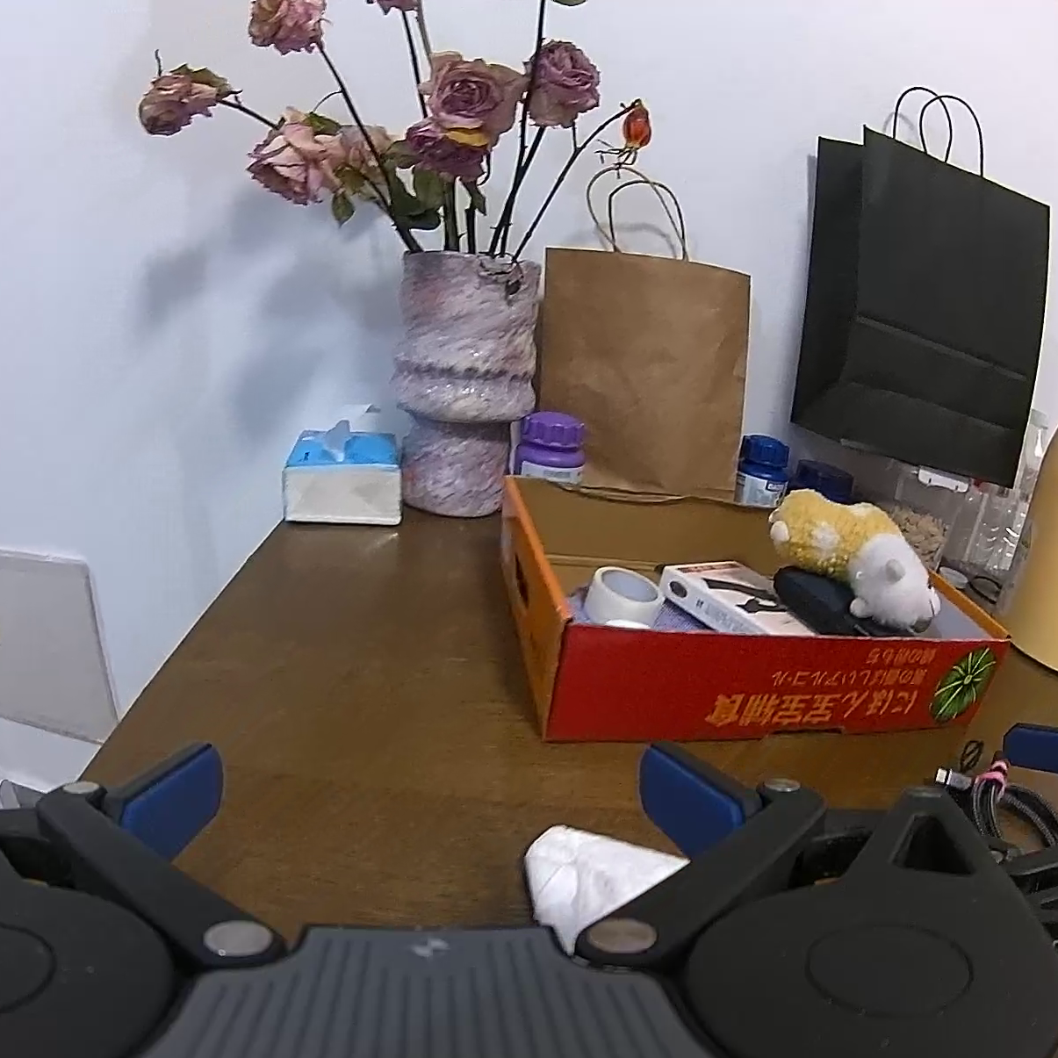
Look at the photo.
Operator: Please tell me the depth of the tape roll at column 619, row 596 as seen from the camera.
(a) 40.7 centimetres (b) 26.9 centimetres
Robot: (a)
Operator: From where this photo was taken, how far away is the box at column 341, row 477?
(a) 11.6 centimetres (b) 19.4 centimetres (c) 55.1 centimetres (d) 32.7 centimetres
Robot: (c)
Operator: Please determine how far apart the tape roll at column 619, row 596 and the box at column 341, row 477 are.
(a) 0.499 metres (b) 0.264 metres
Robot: (b)
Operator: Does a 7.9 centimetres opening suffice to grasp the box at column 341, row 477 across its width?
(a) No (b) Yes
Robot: (a)
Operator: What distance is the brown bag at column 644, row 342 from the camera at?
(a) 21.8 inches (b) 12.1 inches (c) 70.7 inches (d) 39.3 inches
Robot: (a)
